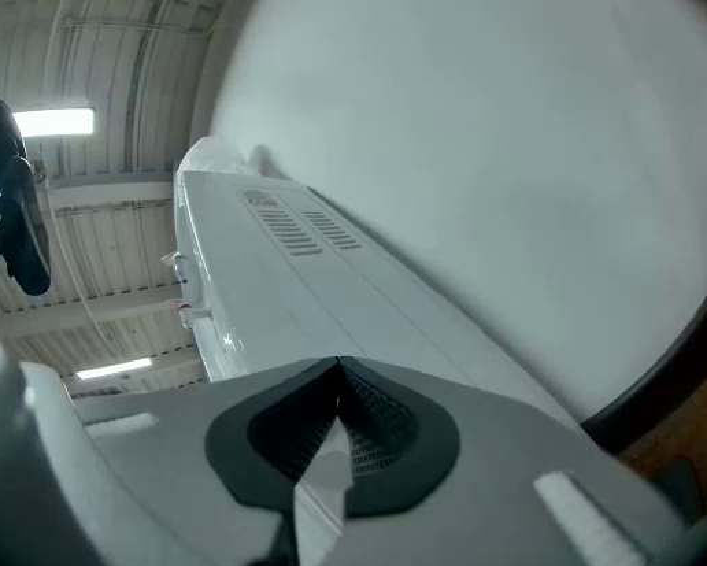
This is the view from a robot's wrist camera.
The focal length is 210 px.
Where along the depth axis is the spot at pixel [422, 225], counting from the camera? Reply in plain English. Around 0.325 metres.
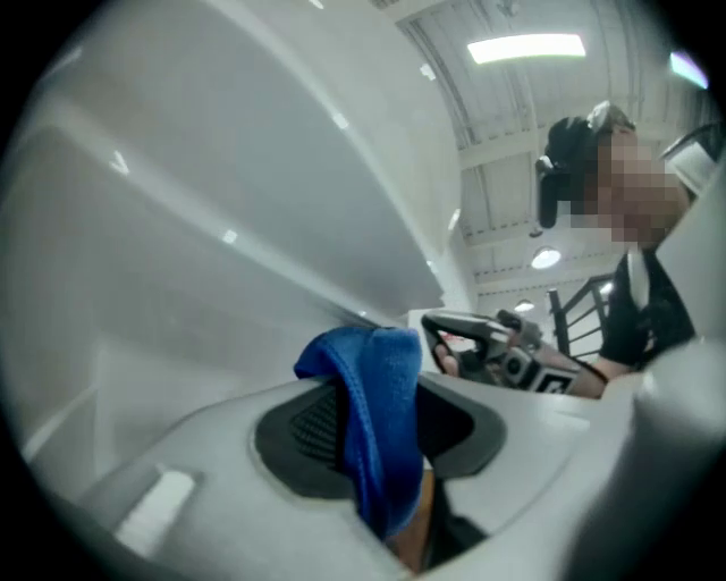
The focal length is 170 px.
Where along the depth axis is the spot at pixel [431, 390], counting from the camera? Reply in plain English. Around 0.080 metres.
